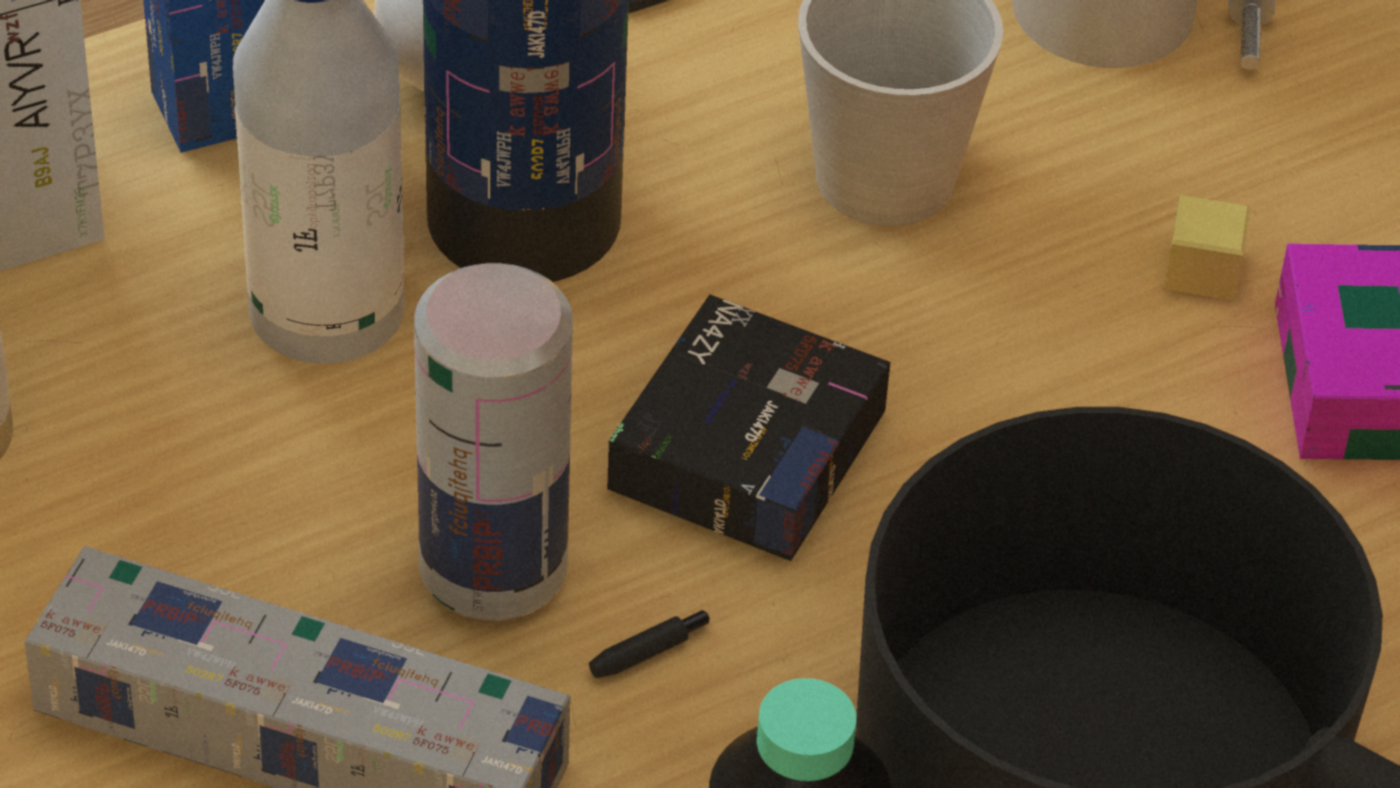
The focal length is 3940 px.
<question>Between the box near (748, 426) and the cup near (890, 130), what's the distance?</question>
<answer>They're about 14 centimeters apart.</answer>
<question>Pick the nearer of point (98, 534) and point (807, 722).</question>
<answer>Point (807, 722) sits closer.</answer>
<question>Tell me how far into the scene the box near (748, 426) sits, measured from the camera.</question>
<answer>Its depth is about 143 centimeters.</answer>
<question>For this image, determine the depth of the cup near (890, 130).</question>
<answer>Estimated at 149 centimeters.</answer>
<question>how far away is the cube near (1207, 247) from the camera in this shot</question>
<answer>It's 150 centimeters away.</answer>
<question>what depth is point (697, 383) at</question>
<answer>Close to 144 centimeters.</answer>
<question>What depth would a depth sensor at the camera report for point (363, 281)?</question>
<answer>Approximately 145 centimeters.</answer>
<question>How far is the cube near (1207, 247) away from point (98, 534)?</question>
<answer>Looks like 43 centimeters.</answer>
